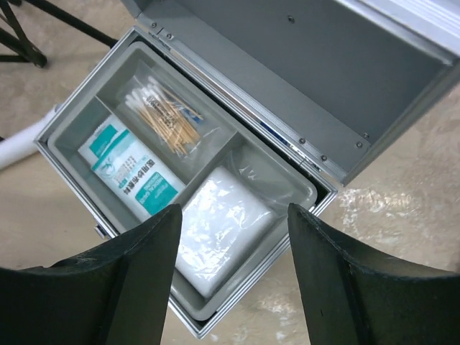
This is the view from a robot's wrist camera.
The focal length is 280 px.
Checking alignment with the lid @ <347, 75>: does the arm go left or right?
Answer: right
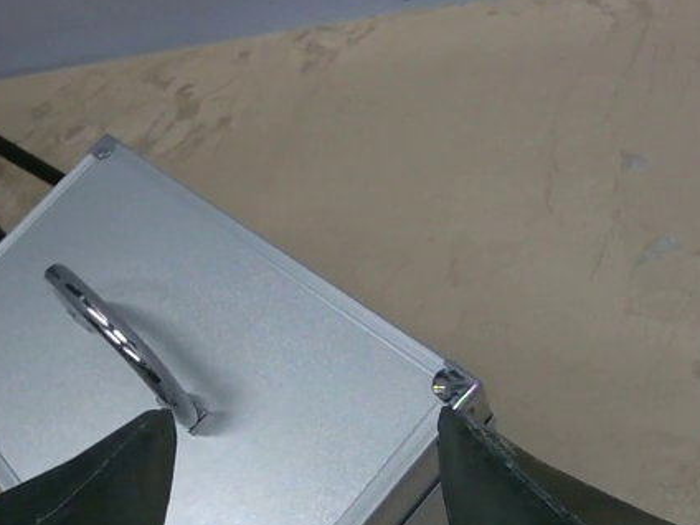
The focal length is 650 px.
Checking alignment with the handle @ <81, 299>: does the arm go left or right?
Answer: left
